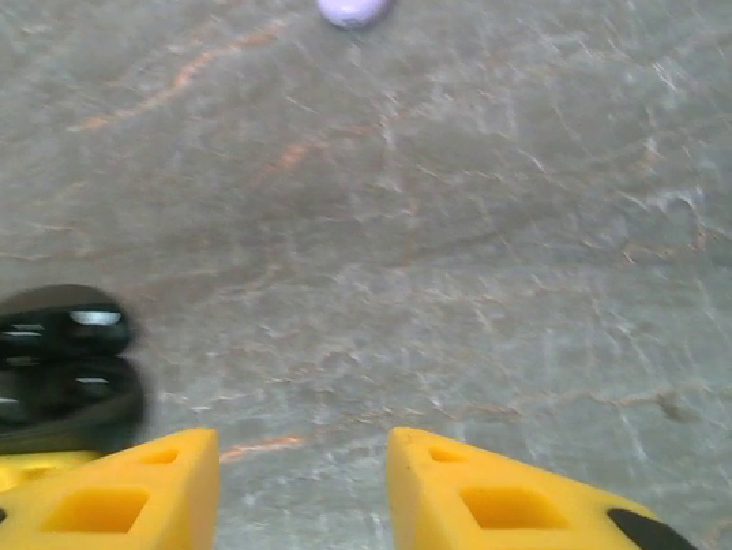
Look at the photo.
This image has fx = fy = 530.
Input: If we drive the gripper forward 100 mm, do the fingertips stop short of the point where they'd be even with the black earbud @ 57,322?
Output: No
Input: Is the black earbud @ 57,322 located left or right of the gripper in the camera view?
Output: Left
